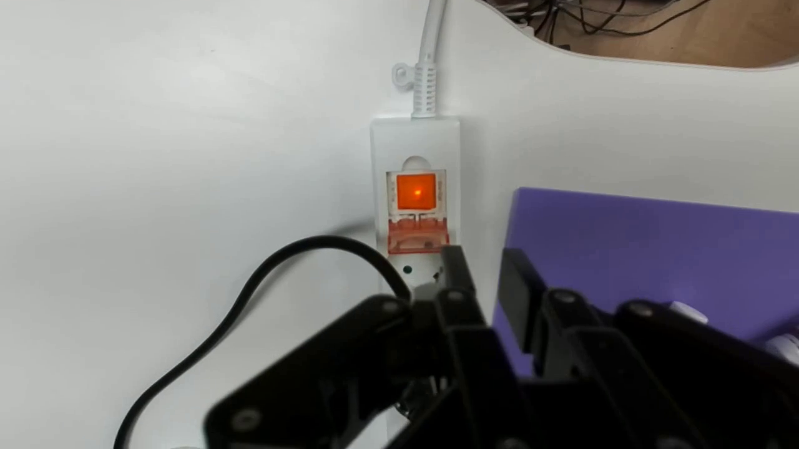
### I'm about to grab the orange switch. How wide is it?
0.8 in

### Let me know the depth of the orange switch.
10.0 in

